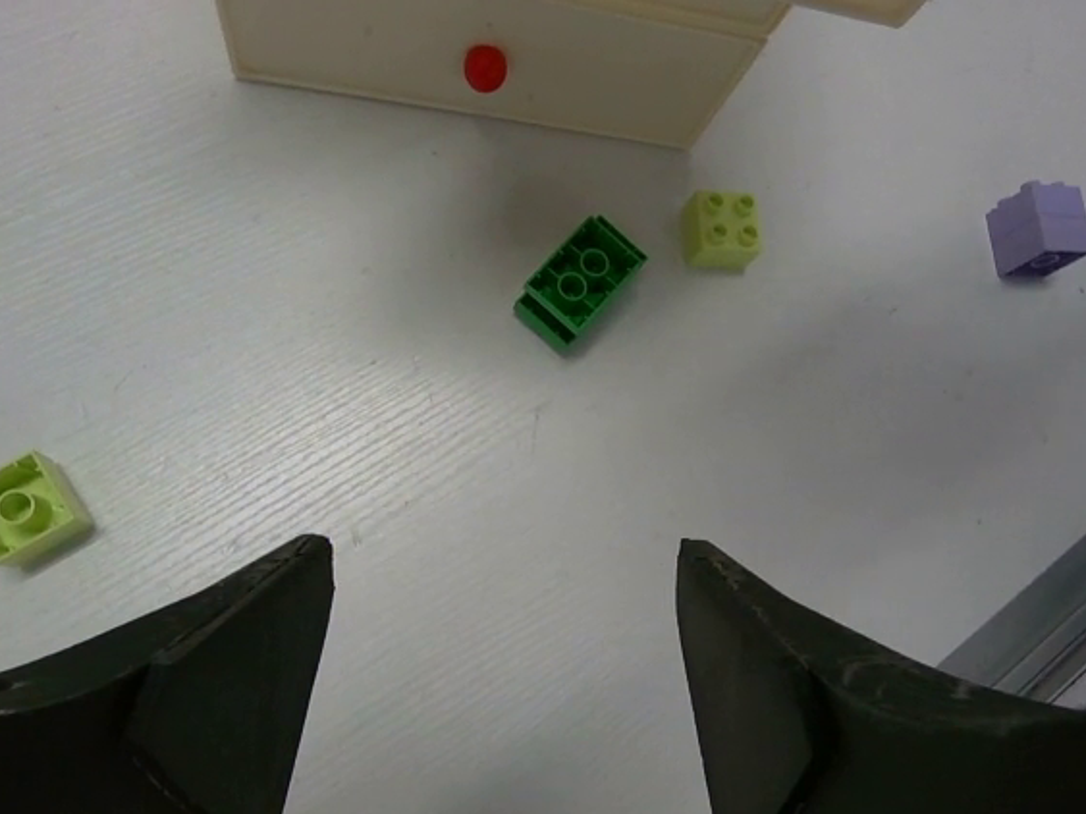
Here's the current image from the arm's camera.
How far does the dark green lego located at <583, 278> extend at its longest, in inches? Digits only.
2.3

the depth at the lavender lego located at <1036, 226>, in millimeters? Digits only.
396

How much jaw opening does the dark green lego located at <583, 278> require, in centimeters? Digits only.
3.4

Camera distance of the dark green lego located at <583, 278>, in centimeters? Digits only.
33.7

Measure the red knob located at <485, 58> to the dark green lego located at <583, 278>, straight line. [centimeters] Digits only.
10.4

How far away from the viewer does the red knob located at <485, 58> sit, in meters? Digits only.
0.328

